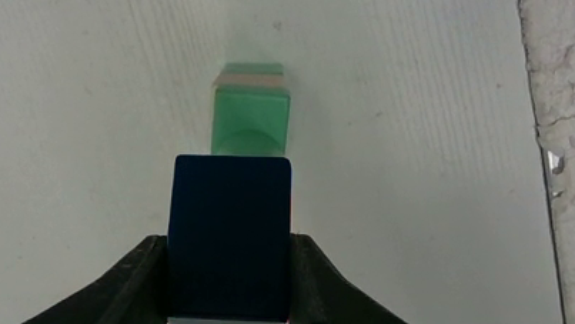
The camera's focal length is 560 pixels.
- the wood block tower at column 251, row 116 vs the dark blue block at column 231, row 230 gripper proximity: the dark blue block
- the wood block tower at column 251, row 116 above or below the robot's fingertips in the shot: above
